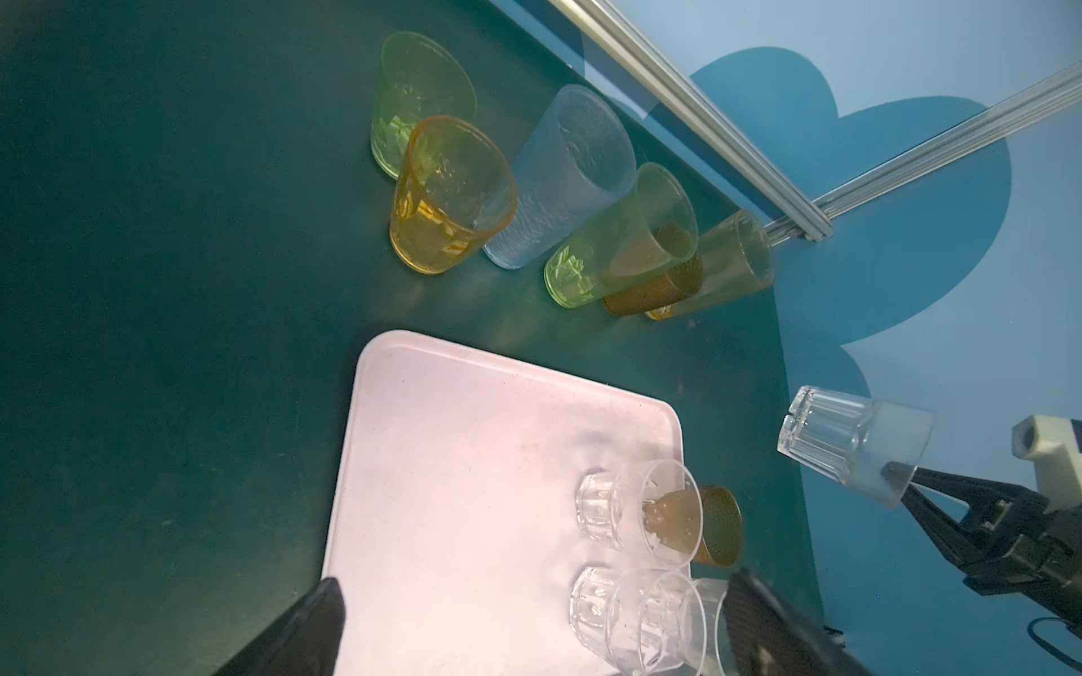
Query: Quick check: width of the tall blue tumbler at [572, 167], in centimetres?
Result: 7.4 cm.
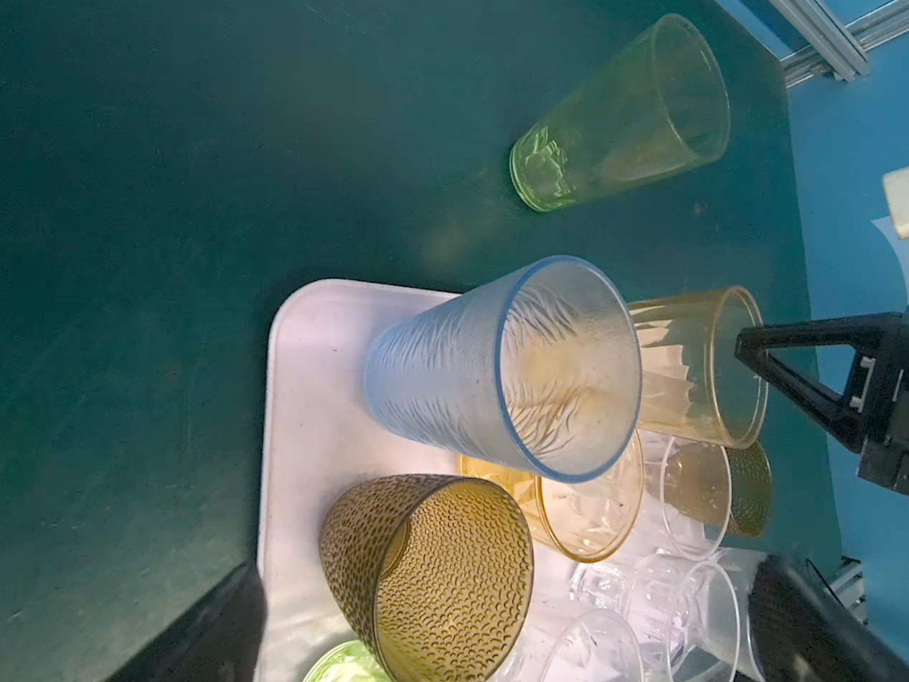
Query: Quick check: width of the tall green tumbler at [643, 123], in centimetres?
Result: 7.5 cm.
